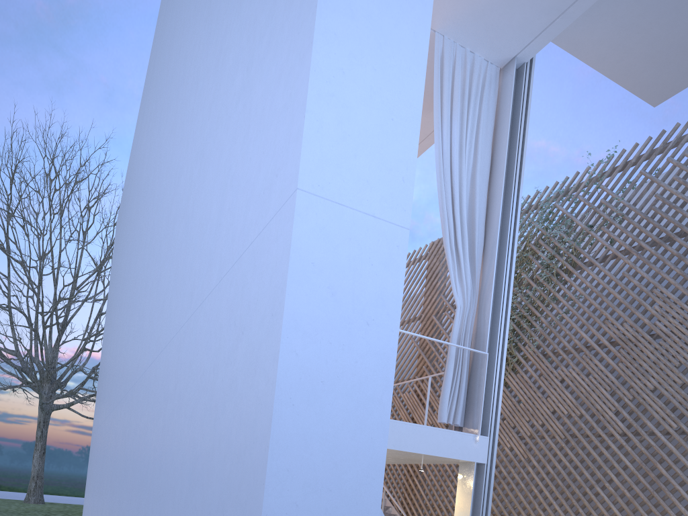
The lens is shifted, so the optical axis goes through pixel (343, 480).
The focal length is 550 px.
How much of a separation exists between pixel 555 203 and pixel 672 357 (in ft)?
6.70

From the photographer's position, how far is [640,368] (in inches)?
172

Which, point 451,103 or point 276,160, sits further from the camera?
point 451,103

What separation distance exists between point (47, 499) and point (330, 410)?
15.6 metres

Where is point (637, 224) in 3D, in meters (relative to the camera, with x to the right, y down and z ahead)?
(2.40, -2.10, 4.52)

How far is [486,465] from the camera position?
3.38m

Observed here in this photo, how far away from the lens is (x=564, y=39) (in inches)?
137

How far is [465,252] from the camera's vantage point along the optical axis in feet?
11.1

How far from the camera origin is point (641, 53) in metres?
3.53

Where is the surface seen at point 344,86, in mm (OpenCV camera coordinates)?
(0, -580, 814)

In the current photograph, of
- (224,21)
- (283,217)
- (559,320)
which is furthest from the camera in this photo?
(559,320)

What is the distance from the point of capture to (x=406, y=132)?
86cm

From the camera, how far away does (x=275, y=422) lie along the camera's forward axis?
0.78 m

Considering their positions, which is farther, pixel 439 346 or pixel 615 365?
pixel 439 346

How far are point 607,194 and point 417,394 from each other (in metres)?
2.78

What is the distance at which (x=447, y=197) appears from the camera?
3.31m

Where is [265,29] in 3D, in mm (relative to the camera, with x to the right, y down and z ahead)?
(-151, -862, 1058)

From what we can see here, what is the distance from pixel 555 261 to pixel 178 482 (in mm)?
5106

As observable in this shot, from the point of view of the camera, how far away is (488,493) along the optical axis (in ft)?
11.2

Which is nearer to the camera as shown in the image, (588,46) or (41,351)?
(588,46)

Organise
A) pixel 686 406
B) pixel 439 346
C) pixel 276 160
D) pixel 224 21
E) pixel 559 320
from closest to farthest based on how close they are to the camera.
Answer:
pixel 276 160 < pixel 224 21 < pixel 686 406 < pixel 559 320 < pixel 439 346

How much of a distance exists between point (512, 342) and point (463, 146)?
7.89 ft

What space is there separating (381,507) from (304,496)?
595cm
